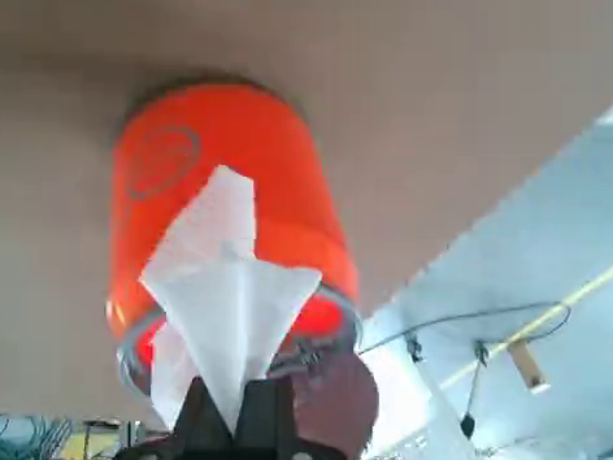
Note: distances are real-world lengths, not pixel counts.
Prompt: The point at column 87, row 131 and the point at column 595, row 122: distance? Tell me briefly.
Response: roughly 0.50 m

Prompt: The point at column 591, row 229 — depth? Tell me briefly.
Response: 2.12 m.

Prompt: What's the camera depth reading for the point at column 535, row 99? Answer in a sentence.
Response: The depth is 0.50 m.

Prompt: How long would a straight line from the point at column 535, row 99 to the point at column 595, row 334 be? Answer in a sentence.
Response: That's roughly 2.85 m.

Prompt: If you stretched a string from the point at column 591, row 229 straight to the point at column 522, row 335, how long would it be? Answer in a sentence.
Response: It's about 0.81 m.

